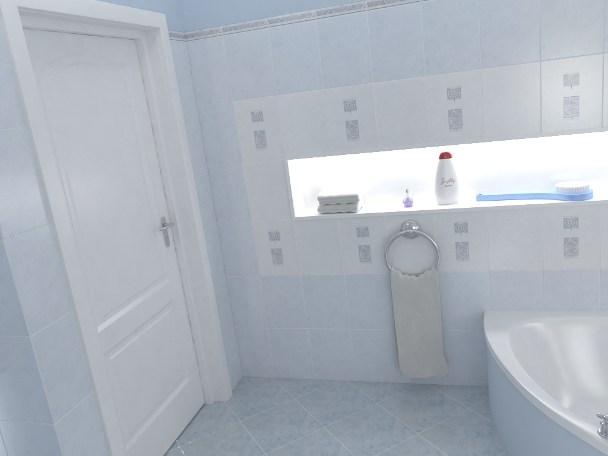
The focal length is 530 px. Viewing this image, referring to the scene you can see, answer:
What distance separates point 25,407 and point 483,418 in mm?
2036

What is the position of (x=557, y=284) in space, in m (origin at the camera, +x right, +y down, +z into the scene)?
(1.26, 0.28, 2.62)

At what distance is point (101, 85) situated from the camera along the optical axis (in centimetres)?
231

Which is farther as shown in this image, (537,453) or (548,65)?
(548,65)

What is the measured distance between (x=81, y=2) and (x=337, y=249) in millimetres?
1671

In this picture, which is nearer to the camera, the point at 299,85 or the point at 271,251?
the point at 299,85

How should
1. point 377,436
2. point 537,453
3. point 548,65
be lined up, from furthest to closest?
point 377,436 → point 548,65 → point 537,453

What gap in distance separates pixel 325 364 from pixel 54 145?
6.24ft

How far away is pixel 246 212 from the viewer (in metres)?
2.98

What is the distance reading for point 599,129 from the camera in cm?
238

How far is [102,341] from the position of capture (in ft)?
7.32

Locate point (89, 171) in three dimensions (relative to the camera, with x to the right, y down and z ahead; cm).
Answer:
(-90, -24, 221)

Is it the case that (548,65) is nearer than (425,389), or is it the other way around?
(548,65)

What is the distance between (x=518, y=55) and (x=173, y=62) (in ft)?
5.40

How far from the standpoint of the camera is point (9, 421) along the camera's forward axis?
1875 millimetres

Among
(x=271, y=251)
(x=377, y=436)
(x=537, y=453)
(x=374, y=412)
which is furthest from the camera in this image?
(x=271, y=251)

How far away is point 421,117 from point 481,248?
0.73 meters

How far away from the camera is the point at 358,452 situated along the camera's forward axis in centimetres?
248

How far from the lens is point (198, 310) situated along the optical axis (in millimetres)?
2927

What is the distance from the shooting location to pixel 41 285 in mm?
1789

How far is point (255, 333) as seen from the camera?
10.5 feet

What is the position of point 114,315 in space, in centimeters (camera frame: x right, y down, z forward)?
(-84, 39, 233)

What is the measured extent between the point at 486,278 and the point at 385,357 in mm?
729
